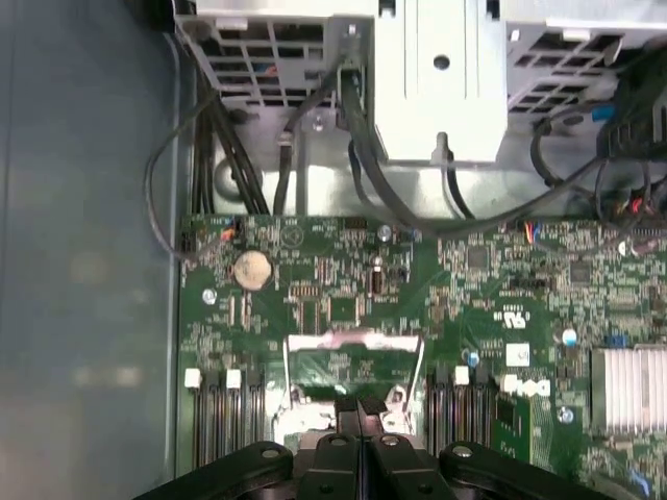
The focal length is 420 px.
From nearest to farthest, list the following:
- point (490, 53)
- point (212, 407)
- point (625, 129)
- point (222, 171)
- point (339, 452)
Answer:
point (339, 452) → point (490, 53) → point (625, 129) → point (212, 407) → point (222, 171)

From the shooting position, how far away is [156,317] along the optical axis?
0.200 m

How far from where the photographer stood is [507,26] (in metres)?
0.153

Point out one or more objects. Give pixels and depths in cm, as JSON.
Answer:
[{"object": "cpu cover", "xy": [354, 342], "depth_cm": 22.4}]

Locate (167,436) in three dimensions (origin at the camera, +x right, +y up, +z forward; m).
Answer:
(-0.085, -0.094, 0.212)

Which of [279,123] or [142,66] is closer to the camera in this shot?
[142,66]

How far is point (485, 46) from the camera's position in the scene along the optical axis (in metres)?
0.149

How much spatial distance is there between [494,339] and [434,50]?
152 millimetres

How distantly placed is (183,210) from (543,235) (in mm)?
201

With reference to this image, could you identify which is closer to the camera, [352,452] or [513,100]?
[352,452]

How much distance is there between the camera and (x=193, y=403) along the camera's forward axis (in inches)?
8.61

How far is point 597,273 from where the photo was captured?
9.02 inches

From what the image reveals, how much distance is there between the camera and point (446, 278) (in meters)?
0.227

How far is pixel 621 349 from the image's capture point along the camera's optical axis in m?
0.222

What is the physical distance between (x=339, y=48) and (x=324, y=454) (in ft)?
0.500

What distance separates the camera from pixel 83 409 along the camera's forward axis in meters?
0.138

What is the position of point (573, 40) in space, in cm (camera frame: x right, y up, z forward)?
(9.4, 8.4, 15.9)

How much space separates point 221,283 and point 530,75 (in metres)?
0.186
